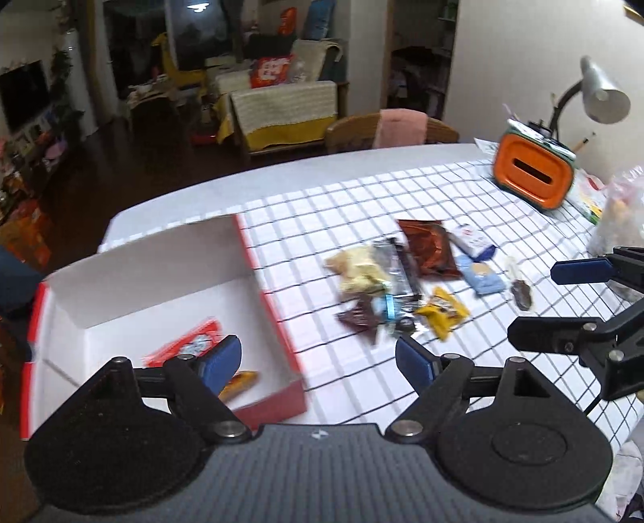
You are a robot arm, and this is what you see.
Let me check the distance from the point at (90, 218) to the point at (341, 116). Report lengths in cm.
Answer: 201.4 centimeters
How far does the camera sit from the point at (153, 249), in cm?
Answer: 32.3 centimeters
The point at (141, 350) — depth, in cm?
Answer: 32.7 centimeters
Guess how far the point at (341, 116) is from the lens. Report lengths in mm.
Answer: 2019 millimeters
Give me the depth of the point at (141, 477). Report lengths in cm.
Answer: 3.7 centimeters
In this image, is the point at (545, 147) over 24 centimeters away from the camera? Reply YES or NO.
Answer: YES
